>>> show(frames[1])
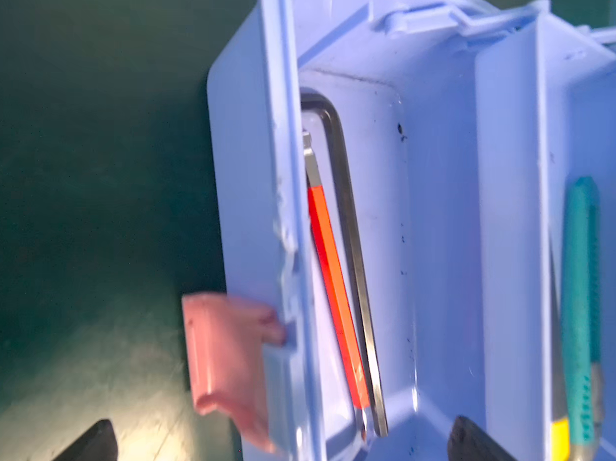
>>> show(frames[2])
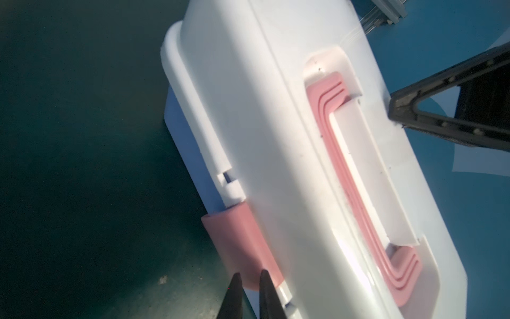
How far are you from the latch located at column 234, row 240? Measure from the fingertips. 19 mm
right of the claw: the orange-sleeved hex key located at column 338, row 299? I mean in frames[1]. yes
